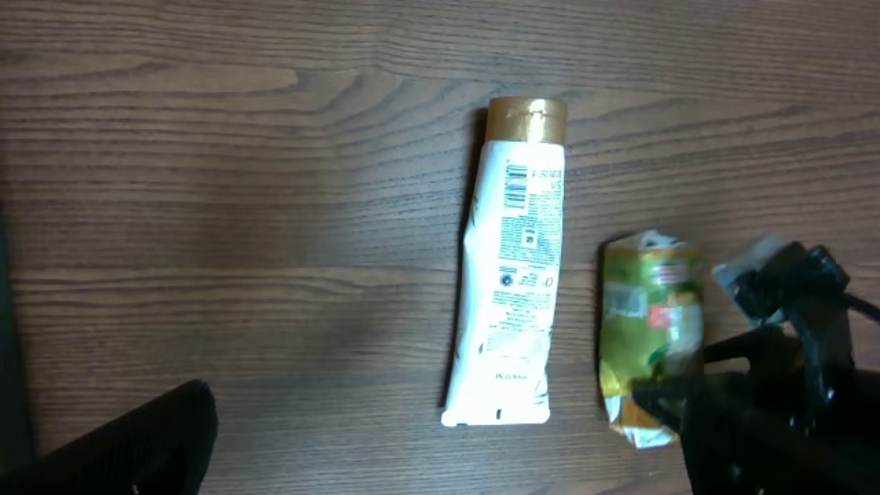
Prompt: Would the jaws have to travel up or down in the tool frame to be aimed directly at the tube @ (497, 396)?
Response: Down.

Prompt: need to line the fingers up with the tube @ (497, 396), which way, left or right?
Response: Right.

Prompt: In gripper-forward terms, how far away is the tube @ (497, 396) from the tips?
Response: 5.7 inches.

